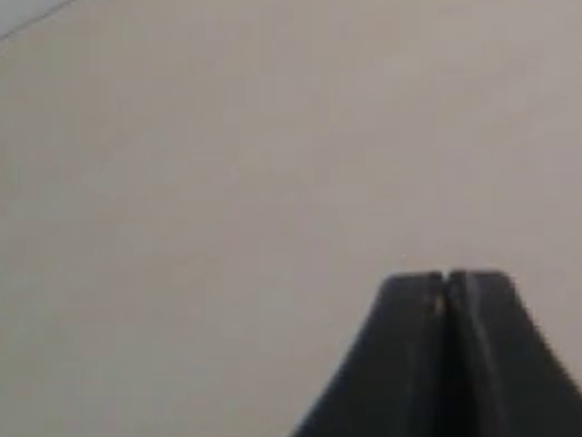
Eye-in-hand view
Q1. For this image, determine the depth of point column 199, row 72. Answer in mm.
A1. 561 mm

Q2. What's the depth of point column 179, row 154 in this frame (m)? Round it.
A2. 0.53 m

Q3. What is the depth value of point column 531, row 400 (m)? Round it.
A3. 0.09 m

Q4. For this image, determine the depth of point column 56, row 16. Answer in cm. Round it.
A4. 62 cm

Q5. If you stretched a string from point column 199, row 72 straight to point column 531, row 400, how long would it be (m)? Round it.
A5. 0.48 m

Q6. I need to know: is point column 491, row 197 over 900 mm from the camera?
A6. no

